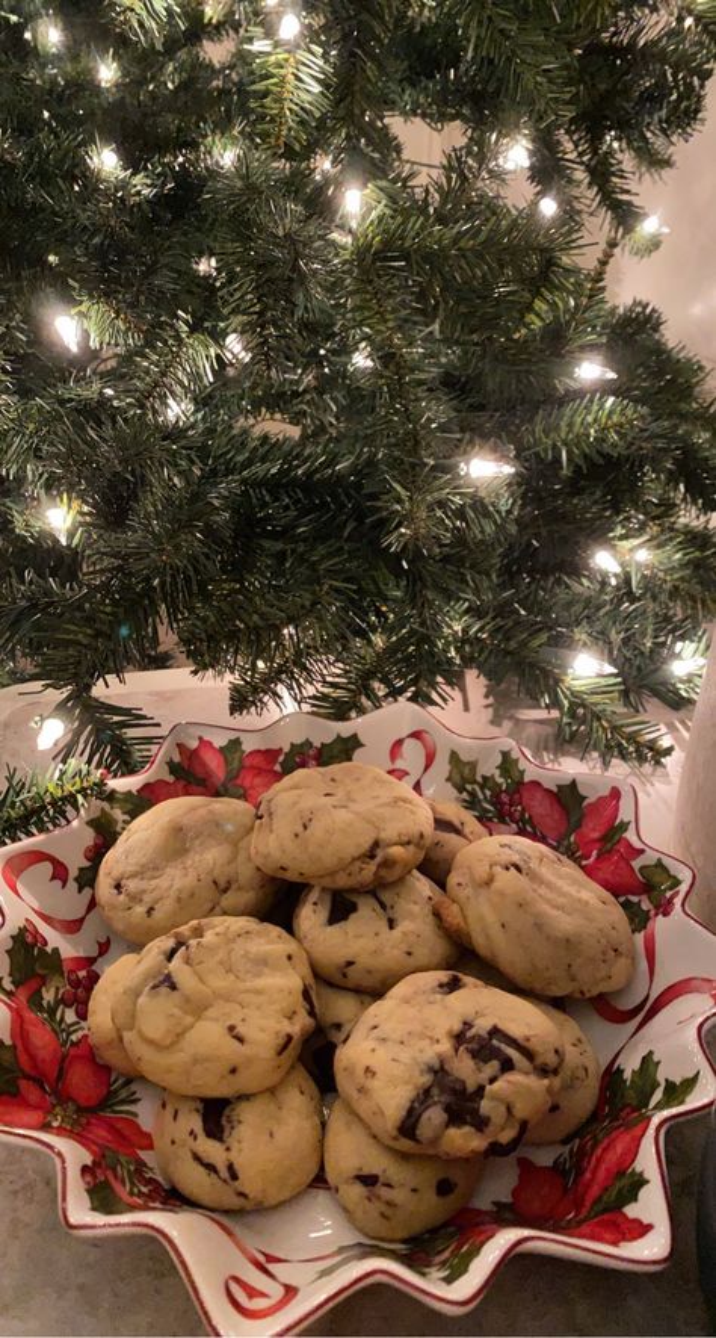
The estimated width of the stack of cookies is 5.9 inches.
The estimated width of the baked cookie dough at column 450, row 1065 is 2.6 inches.
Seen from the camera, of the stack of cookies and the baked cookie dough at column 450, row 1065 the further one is the stack of cookies.
